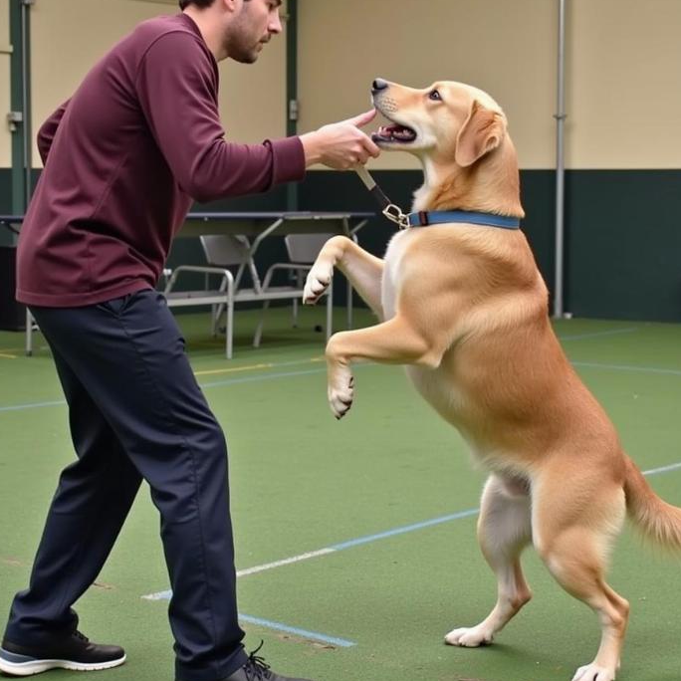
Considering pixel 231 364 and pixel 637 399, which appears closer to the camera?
pixel 637 399

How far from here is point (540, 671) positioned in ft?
11.6

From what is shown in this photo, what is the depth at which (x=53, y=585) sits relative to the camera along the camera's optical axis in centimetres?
346

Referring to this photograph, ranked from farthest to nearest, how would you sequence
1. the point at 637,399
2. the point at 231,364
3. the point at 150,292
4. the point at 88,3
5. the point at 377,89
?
the point at 88,3 > the point at 231,364 > the point at 637,399 > the point at 377,89 > the point at 150,292

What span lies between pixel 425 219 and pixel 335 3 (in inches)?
458

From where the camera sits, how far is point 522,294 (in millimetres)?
3573

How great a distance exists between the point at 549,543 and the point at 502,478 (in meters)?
0.27

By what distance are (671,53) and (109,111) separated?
10335 millimetres

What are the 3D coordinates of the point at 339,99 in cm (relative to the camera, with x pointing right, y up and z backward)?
(-2, 270, -1481)

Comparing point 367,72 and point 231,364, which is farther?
point 367,72

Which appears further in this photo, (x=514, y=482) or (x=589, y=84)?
(x=589, y=84)

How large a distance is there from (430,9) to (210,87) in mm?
11345

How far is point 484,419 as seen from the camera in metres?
3.51

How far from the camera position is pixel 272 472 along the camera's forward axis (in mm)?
5972

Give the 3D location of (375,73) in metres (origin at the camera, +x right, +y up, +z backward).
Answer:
(0.39, 2.92, -14.48)

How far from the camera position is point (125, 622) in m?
3.88

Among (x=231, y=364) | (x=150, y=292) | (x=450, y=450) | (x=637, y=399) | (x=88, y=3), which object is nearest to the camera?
(x=150, y=292)

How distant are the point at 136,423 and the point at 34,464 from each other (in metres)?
3.08

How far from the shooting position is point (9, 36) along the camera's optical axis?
39.9 ft

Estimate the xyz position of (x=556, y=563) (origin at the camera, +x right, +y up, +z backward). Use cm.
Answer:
(55, -56, -338)

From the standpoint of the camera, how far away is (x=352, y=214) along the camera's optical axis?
1107cm

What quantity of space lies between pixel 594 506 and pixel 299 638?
0.95m

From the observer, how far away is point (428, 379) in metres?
3.57
